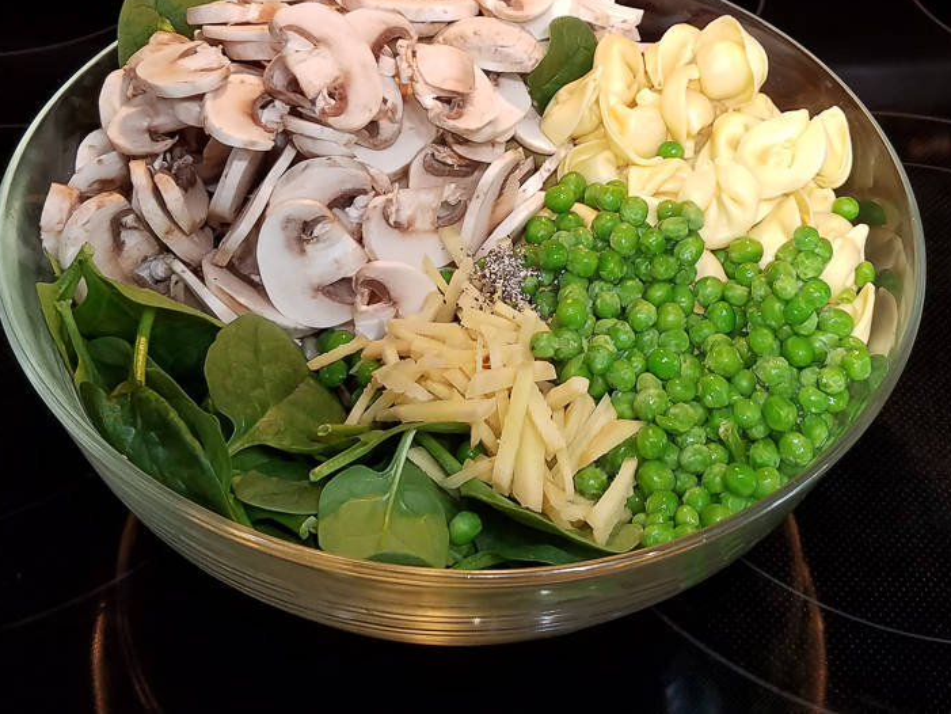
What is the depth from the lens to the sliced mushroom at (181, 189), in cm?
38.6
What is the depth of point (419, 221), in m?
0.383
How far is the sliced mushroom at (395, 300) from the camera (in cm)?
37.6
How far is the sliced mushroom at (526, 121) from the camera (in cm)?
41.5
